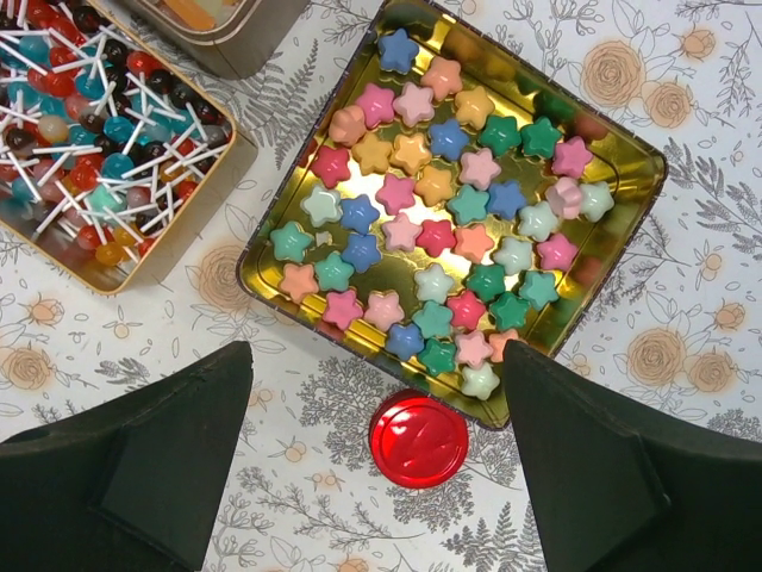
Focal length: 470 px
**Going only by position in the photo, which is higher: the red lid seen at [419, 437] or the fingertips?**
the fingertips

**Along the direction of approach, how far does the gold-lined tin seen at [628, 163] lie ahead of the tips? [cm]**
13.9

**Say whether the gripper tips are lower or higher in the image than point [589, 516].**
higher

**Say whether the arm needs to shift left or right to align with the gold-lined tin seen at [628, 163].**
right

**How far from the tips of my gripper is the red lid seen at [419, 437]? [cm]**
16.4

